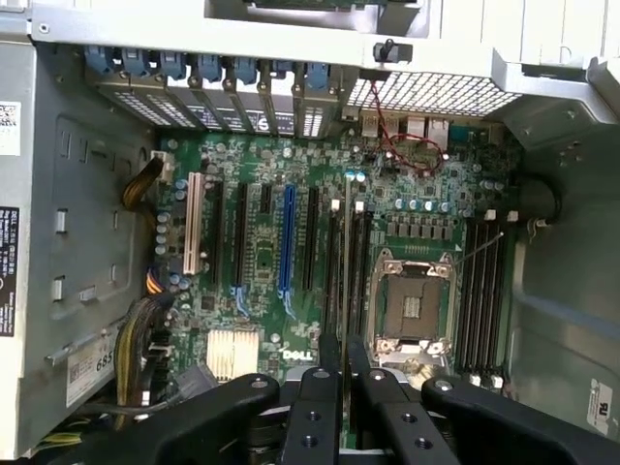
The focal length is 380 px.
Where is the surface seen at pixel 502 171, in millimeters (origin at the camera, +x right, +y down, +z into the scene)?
(175, -59, 343)

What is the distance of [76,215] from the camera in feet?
0.745

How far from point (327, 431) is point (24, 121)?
0.665 ft

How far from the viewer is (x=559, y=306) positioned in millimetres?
294

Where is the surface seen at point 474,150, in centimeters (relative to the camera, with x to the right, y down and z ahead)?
(14.8, -7.8, 34.1)

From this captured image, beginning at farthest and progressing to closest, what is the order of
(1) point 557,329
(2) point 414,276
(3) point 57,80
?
1. (2) point 414,276
2. (1) point 557,329
3. (3) point 57,80

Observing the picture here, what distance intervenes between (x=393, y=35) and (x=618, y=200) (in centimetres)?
23.3

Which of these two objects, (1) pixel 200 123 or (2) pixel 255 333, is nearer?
(1) pixel 200 123

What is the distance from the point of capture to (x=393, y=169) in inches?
13.27

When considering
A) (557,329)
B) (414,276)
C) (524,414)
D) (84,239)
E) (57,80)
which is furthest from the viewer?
(414,276)

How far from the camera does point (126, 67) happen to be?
0.211 m

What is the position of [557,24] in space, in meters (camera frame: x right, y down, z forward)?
(0.238, -0.203, 0.361)

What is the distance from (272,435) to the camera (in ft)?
0.323

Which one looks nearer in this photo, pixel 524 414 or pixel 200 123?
pixel 524 414

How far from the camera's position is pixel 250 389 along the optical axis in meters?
0.098

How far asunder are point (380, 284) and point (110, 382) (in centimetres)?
23.3

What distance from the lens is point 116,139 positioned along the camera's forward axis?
270mm

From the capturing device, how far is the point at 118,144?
0.273 m

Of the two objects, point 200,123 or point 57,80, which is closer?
point 57,80

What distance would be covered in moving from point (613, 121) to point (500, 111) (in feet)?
0.234

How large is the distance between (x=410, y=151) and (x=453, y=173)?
4.5cm

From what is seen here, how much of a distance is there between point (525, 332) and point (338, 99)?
0.259 metres

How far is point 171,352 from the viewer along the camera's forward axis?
33.7 centimetres
